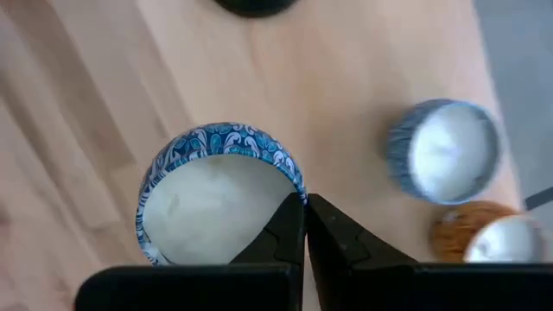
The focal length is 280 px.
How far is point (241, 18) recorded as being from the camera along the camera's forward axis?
161 mm

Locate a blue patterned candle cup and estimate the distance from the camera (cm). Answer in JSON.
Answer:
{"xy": [219, 194], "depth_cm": 10.1}

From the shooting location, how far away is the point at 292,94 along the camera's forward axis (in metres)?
0.172

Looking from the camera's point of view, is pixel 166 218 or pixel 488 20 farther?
pixel 488 20

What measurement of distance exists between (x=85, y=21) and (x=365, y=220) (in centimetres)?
32.3

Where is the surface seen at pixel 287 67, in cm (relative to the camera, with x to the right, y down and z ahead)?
(0.3, -5.3, 16.9)

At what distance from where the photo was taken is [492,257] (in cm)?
18.1

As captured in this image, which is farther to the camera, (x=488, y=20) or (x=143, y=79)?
(x=488, y=20)

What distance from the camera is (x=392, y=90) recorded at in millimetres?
179

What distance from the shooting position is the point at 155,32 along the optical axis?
15.6 cm

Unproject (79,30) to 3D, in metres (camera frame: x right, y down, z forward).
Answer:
(-0.204, -0.126, 0.277)

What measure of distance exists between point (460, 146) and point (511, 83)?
1425mm

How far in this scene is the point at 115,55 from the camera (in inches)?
11.25

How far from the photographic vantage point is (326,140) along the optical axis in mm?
179

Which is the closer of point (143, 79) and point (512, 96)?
point (143, 79)

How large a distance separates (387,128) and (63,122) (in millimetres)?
316

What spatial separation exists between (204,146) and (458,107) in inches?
5.58

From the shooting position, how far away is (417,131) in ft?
0.493
